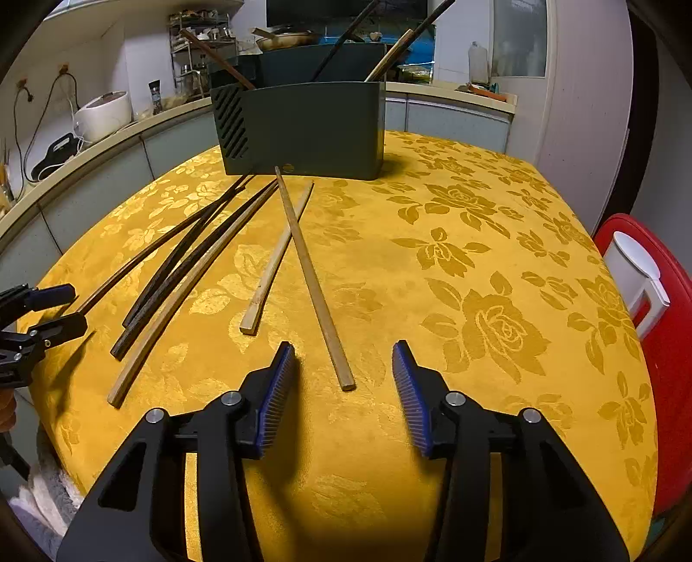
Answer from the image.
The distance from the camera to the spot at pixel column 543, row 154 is 51.3 centimetres.
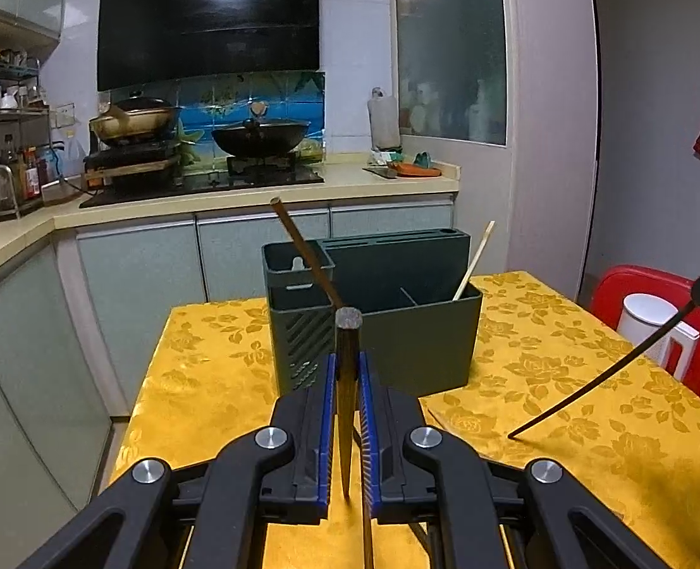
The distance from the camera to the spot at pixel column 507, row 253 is 93.4 centimetres.
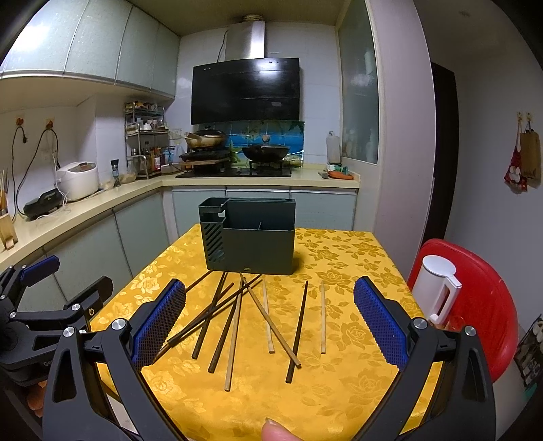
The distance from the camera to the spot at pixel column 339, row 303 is 38.0 centimetres.
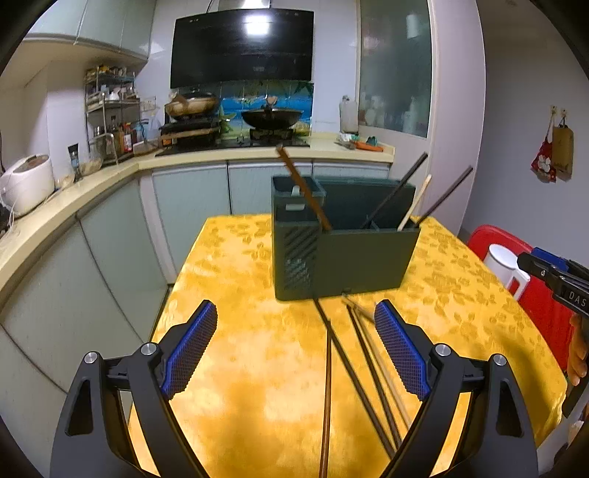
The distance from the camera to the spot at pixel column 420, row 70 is 60.5 centimetres.
